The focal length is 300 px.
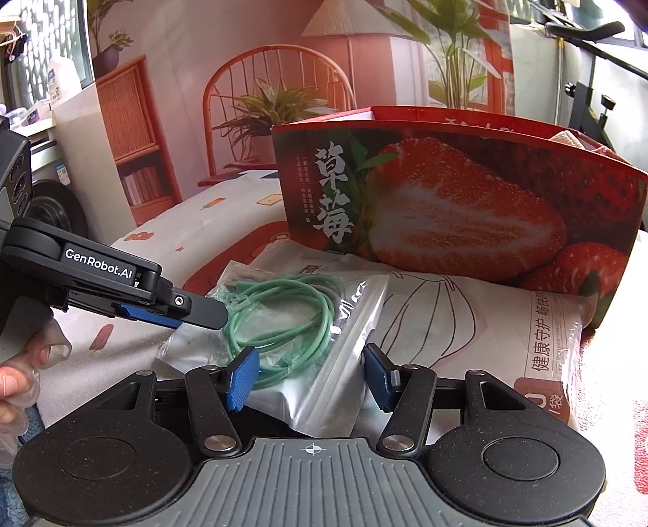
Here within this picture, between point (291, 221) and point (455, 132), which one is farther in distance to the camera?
point (291, 221)

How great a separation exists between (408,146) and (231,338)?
0.561ft

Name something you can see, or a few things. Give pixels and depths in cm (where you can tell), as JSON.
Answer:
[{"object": "red strawberry box", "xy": [466, 211], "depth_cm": 18.6}, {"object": "coiled green cable", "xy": [284, 308]}, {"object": "pinkish cloth", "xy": [575, 140]}, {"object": "white printed soft pack", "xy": [486, 324], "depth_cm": 14.6}]

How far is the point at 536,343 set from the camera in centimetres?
12.4

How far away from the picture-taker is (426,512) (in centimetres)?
3.7

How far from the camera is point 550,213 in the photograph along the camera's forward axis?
0.483 ft

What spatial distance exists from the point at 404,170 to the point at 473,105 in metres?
0.73

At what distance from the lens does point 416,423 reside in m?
0.06

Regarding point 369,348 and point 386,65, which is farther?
point 386,65

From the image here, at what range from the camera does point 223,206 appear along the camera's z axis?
0.48 metres

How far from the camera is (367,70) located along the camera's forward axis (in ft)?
2.08

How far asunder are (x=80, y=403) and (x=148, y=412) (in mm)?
197

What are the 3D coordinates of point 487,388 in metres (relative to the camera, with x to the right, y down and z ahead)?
(0.054, 0.032, 0.076)

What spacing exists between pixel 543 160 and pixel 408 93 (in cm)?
69.1

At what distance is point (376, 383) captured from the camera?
0.360 ft

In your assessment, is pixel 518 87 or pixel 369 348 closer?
pixel 369 348

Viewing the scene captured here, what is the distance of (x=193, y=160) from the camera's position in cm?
78.2

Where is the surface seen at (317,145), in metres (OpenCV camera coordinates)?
(0.006, -0.112, 0.228)
